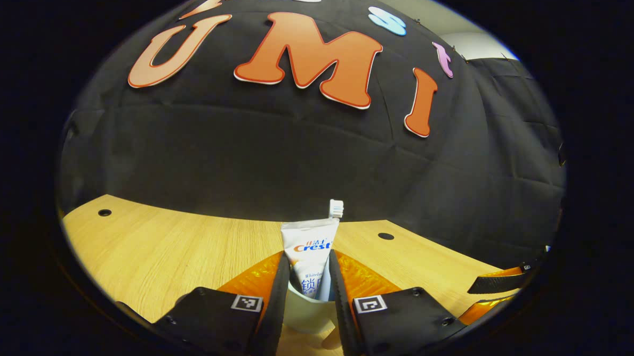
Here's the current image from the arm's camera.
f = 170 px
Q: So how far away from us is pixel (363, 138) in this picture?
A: 19.3 inches
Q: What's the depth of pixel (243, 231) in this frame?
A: 15.9 inches
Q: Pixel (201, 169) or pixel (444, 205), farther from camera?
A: pixel (444, 205)
